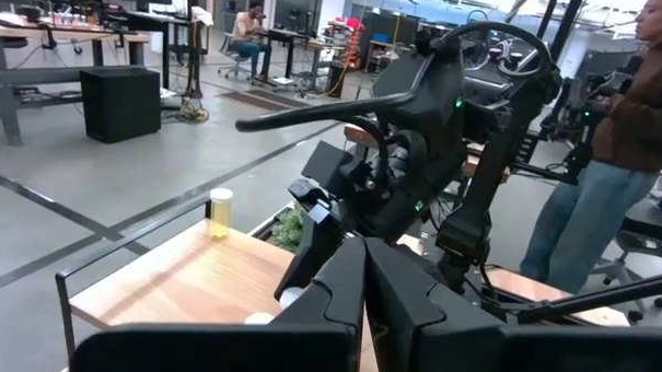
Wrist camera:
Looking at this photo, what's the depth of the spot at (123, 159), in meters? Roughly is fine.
Around 2.68 meters.

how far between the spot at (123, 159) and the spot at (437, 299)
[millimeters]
I get 3066 millimeters.

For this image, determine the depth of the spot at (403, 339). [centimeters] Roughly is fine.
7 centimeters or so.

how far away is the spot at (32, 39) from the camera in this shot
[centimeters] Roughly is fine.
Depth: 264 centimeters.

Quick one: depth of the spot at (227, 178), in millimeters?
About 2733 millimeters from the camera.

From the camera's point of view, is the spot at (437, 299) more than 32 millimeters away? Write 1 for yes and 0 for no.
1

